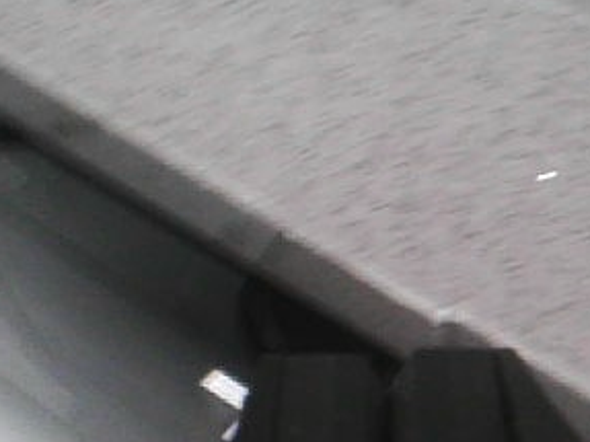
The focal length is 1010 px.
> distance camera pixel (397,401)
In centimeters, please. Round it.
10 centimeters
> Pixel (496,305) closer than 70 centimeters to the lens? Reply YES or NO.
YES
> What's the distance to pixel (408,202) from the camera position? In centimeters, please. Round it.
32 centimeters
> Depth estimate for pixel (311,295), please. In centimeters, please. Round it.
34 centimeters
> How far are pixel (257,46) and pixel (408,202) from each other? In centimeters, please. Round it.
9 centimeters
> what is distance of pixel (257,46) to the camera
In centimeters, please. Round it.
36 centimeters
